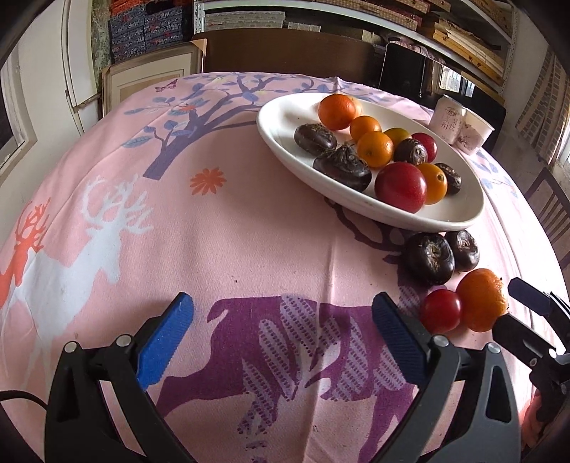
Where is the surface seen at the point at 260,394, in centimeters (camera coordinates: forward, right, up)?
(8.8, -1.1, -8.0)

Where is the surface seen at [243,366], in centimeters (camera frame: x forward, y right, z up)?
(9.6, -2.0, -6.7)

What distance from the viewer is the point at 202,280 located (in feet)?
0.401

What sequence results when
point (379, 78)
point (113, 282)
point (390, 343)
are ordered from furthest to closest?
point (379, 78) > point (113, 282) > point (390, 343)

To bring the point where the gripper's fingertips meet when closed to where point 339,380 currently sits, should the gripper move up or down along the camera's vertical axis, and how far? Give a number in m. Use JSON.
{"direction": "down", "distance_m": 0.042}

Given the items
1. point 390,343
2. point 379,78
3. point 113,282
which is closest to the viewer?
point 390,343

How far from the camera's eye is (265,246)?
0.461ft

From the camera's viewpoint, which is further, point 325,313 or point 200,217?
point 200,217

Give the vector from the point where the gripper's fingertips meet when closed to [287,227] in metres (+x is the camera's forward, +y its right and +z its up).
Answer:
(0.021, 0.004, 0.040)

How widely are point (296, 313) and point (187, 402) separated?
0.079 metres

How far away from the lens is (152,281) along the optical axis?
0.118 m

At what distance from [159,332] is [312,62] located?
1.149 m

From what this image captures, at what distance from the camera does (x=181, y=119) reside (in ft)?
0.822

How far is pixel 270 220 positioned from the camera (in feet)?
0.505

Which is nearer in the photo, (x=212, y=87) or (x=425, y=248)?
(x=425, y=248)

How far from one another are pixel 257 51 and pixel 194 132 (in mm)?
925

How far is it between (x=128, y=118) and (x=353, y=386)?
1.402ft

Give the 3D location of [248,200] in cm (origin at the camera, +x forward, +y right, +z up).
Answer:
(16.3, -2.6, 2.6)

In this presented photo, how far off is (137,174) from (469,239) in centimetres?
31.2

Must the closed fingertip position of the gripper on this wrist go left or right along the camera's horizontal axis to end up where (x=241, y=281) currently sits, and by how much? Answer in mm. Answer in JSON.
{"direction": "left", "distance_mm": 24}

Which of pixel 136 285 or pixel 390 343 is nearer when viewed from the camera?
pixel 390 343

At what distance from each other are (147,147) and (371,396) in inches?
11.82

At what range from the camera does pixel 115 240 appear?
0.131 metres

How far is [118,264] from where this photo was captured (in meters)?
0.120

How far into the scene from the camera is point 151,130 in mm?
229

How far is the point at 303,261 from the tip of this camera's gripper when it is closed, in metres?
0.023

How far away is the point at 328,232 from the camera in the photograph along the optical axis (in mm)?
152
